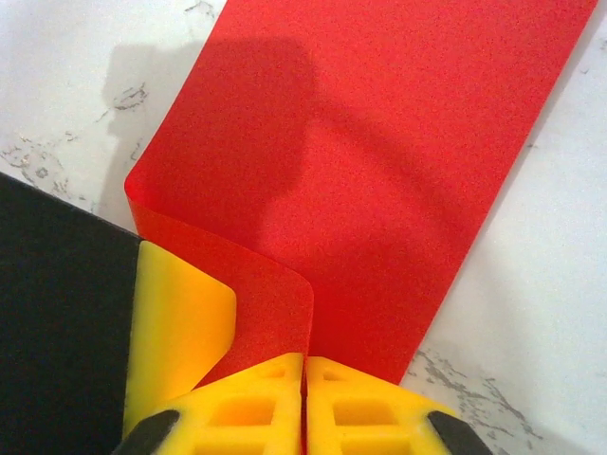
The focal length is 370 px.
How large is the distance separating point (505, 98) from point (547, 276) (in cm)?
4.3

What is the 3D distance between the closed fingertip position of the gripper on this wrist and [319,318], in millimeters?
14

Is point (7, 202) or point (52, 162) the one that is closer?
point (7, 202)

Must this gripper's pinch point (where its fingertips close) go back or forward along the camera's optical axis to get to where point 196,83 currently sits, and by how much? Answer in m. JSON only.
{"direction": "forward", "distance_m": 0.025}

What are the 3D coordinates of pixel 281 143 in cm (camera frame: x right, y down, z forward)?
(-0.6, -2.5, 10.6)

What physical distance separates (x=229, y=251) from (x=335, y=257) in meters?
0.030

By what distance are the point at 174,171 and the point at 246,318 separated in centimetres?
5.1

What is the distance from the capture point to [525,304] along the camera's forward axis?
0.271ft

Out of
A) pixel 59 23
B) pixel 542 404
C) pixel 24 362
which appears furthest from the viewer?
pixel 59 23

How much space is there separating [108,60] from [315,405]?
0.440 ft

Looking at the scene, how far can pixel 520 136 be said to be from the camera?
8.7 centimetres

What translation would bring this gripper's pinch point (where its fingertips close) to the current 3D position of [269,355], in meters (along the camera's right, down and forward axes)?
(-0.009, -0.004, 0.004)

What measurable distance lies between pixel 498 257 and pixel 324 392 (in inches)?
1.97

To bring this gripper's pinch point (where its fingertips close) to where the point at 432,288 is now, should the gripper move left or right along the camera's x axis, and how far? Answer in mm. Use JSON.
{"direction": "right", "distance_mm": 30}

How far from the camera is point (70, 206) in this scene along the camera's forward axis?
6.0 centimetres

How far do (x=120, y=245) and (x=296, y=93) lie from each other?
0.218ft

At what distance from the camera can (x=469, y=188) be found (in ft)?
0.292

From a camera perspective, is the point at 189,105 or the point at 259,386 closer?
the point at 259,386

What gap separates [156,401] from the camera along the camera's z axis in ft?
0.222

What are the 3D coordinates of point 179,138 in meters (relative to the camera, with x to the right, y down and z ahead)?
(-0.039, -0.029, 0.117)

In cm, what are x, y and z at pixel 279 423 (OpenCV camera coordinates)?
(-0.4, 3.1, 6.0)

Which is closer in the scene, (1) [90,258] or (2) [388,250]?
(1) [90,258]

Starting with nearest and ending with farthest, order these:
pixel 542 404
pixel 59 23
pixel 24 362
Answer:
1. pixel 24 362
2. pixel 542 404
3. pixel 59 23

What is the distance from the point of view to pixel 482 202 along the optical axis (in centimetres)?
8.8

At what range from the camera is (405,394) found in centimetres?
6.9

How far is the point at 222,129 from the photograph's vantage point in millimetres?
113

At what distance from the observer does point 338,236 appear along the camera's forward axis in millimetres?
97
